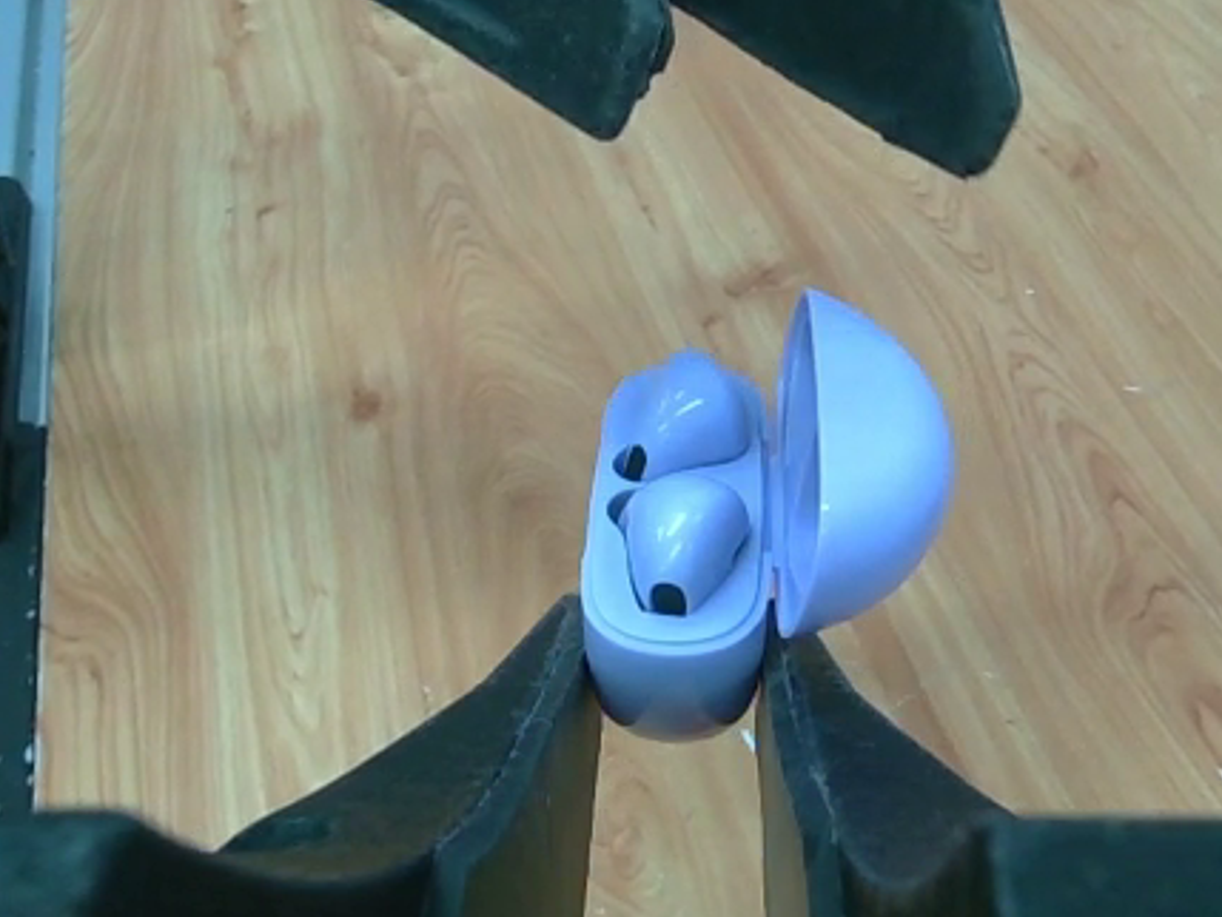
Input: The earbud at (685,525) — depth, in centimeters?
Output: 11.7 cm.
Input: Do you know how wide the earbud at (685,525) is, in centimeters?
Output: Around 1.3 cm across.
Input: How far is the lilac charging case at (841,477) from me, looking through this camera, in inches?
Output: Estimated at 4.3 in.
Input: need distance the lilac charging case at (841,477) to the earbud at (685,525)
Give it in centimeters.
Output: They're about 1.8 cm apart.
